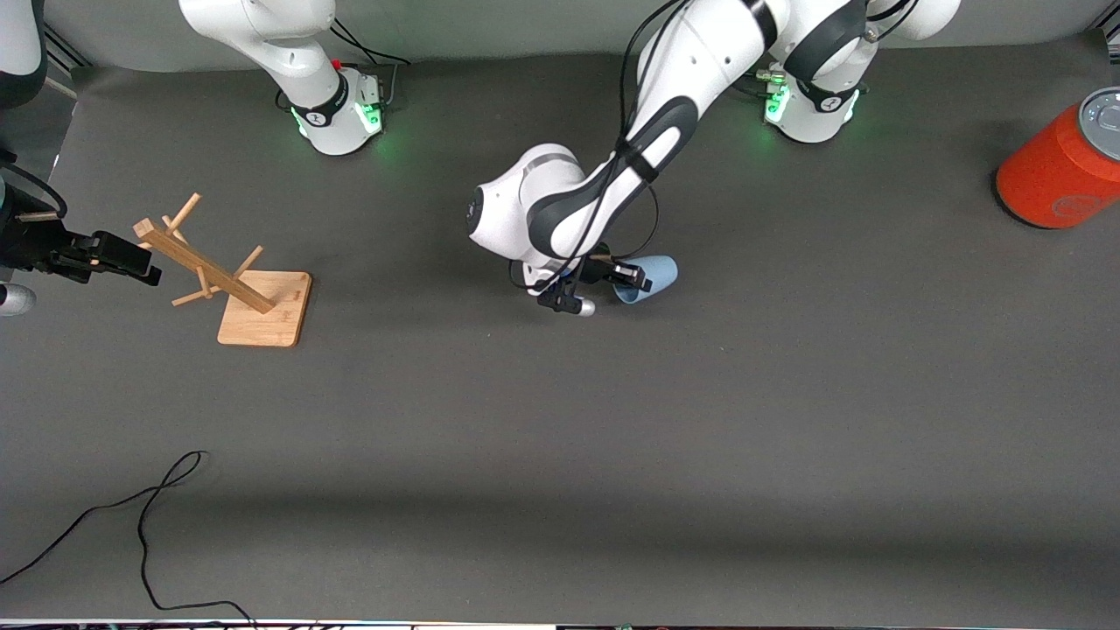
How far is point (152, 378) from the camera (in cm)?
110.5
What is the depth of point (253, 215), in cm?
122.4
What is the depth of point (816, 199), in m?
1.177
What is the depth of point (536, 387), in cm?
106.9
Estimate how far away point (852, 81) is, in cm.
107.6
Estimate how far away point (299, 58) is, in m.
1.049
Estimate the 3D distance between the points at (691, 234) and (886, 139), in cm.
48.5
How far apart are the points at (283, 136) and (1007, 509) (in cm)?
159.0
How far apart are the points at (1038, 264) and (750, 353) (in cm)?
59.3
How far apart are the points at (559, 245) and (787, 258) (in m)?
0.615
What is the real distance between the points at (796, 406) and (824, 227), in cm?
38.2
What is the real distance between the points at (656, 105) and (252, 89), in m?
1.114
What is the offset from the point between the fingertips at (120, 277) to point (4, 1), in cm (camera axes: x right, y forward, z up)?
10.7, -25.2, 19.2
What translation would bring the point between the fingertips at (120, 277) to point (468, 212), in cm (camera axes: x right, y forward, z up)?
39.7, 12.1, 10.0
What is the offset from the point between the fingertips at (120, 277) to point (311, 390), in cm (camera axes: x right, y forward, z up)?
5.8, 39.4, -18.7
